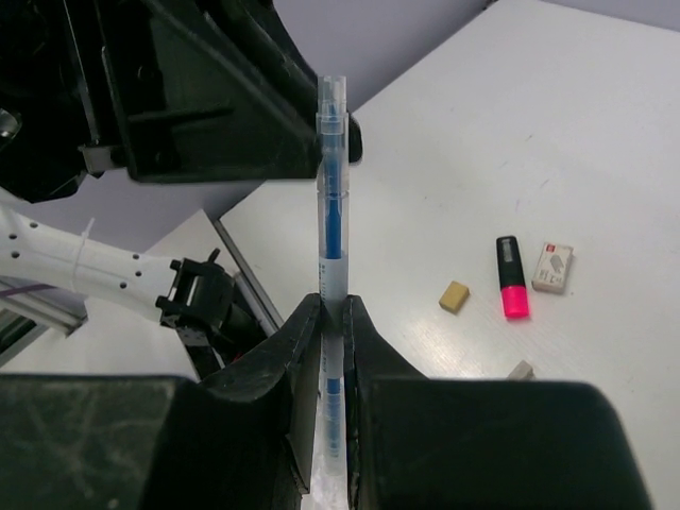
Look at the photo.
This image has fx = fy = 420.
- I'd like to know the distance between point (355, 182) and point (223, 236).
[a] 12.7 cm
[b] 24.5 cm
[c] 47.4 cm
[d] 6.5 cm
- [b] 24.5 cm
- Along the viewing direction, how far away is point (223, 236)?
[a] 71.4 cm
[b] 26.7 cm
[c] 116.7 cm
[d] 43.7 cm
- [a] 71.4 cm
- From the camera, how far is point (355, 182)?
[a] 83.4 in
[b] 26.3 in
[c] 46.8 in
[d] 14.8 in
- [b] 26.3 in
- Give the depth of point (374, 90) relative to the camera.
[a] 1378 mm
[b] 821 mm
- [b] 821 mm
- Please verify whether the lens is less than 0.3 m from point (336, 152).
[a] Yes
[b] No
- [a] Yes
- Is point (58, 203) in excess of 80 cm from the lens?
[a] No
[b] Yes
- [a] No
